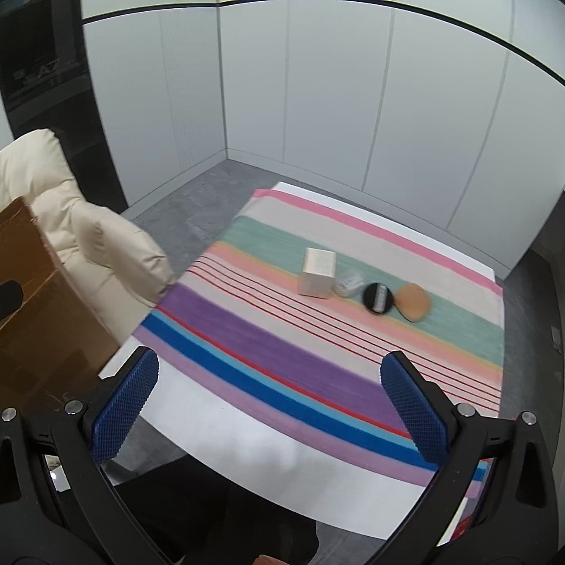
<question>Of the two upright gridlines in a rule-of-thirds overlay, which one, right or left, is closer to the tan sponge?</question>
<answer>right</answer>
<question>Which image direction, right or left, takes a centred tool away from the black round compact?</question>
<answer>left</answer>
